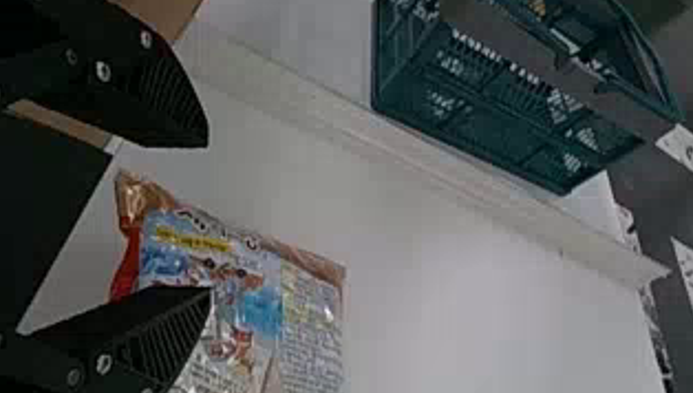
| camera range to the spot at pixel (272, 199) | 382 mm |
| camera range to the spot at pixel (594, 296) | 533 mm |
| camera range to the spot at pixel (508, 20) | 401 mm |
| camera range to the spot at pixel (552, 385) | 430 mm |
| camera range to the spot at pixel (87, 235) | 301 mm |
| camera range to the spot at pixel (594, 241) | 541 mm |
